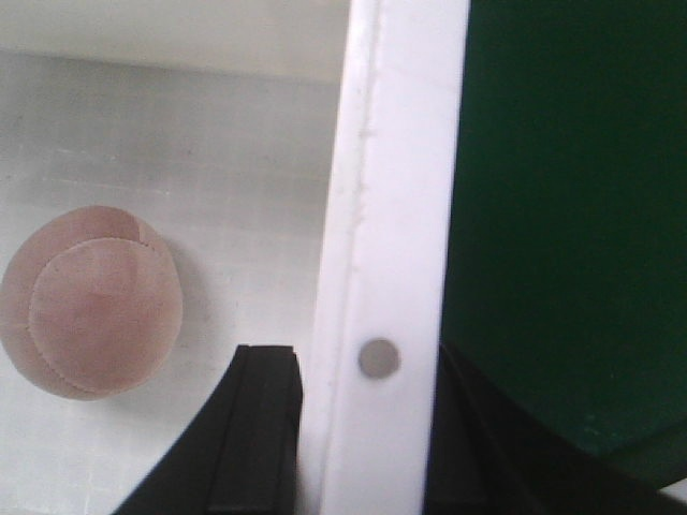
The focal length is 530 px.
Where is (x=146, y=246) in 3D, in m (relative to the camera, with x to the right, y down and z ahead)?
(-0.090, 0.002, 0.246)

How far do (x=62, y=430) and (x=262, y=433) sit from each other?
0.247 m

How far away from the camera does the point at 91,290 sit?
0.223m

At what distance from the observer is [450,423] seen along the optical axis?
0.289ft

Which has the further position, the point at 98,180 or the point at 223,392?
the point at 98,180

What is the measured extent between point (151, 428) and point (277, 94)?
0.187 m

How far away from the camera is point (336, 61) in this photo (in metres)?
0.265

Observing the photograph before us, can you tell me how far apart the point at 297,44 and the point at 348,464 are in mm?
218

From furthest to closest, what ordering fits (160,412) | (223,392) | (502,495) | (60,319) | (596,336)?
(596,336) > (160,412) > (60,319) > (223,392) > (502,495)

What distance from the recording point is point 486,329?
12.38 inches

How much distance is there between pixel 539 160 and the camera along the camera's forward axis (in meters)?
0.347

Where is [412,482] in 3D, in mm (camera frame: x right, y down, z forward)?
(9, 33, 73)

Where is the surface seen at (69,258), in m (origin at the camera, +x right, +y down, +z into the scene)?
(-0.114, 0.006, 0.225)

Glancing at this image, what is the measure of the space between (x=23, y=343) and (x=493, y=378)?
23.5 centimetres

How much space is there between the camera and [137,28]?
0.255 meters

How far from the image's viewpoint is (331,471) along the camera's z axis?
0.074 m

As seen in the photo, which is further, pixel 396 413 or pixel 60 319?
pixel 60 319

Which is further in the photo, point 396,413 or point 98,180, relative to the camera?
point 98,180

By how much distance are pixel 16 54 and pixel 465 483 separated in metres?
0.329

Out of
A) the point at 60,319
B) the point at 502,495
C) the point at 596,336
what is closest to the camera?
the point at 502,495

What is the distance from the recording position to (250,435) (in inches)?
3.25

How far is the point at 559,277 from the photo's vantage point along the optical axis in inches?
12.93

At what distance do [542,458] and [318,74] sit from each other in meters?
0.244
